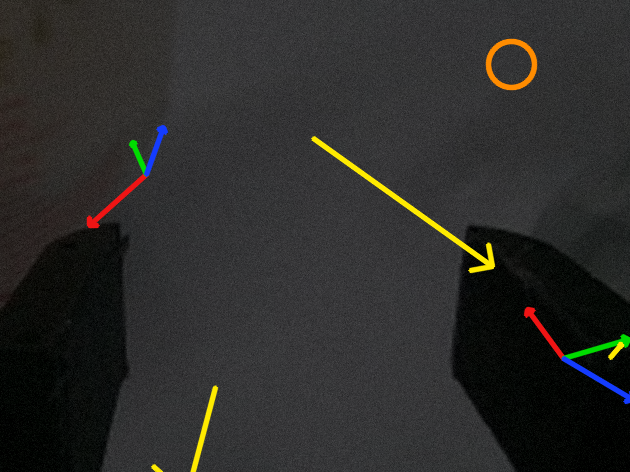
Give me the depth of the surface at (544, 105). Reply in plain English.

Maybe 362mm.

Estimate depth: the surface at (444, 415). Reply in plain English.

Approximately 247mm.

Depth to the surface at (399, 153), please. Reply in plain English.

It's roughly 306mm from the lens.

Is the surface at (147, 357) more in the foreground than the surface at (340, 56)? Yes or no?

Yes.

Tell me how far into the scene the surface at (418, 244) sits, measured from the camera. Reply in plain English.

284mm.

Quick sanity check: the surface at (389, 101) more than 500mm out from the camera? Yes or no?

No.

